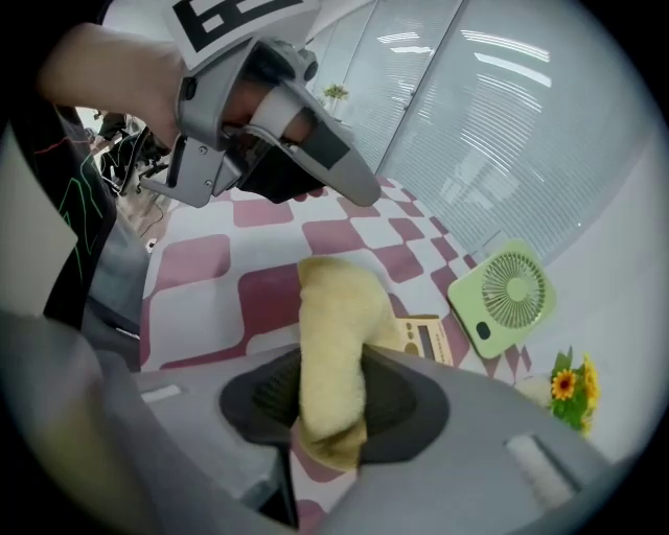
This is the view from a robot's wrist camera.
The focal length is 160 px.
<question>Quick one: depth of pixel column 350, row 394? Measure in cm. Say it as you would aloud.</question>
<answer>Eight centimetres.</answer>
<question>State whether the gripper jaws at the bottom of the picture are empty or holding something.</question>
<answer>Holding something</answer>
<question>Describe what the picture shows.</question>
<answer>A gripper holds a soft, pale yellow item over a table with a pink and white checkered covering, with a green fan and sunflowers to the right and a hand operating another gripper device at the upper left.</answer>
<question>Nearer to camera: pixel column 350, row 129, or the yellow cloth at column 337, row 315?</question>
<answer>The yellow cloth at column 337, row 315.</answer>
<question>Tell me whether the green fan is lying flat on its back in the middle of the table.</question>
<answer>No, the green fan is standing near the edge of the table.</answer>
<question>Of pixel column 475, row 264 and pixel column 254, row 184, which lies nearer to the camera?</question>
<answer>Pixel column 254, row 184.</answer>
